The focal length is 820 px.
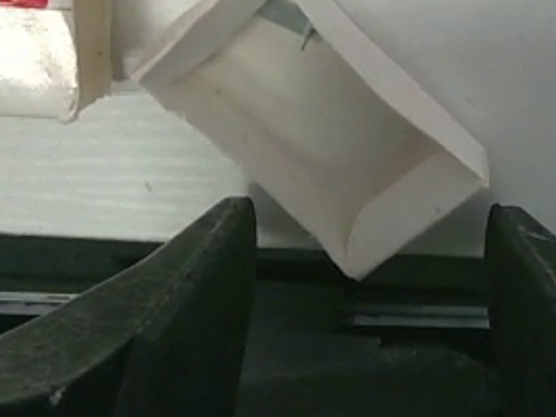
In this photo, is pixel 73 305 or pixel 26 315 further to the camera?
pixel 26 315

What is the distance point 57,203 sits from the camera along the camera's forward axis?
163mm

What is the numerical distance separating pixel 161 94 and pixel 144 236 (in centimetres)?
3.7

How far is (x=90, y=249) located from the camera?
0.171 m

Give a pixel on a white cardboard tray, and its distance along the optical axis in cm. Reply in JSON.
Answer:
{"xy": [319, 117], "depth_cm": 14.4}

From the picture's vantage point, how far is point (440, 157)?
0.137 metres

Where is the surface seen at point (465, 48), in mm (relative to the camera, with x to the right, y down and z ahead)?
(31, -26, 132)

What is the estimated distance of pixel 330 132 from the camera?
0.474 ft

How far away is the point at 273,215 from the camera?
158mm

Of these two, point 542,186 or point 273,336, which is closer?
point 542,186

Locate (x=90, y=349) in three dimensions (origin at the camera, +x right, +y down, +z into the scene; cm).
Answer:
(-1.8, 1.3, 8.5)

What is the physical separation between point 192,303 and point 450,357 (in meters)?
0.084

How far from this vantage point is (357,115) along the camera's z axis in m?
0.141

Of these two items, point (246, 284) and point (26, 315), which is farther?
point (26, 315)

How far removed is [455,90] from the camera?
137 millimetres

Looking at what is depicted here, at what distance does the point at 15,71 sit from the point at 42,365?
0.203 feet

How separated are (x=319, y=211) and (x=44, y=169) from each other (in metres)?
0.053

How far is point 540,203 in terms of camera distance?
0.147 m
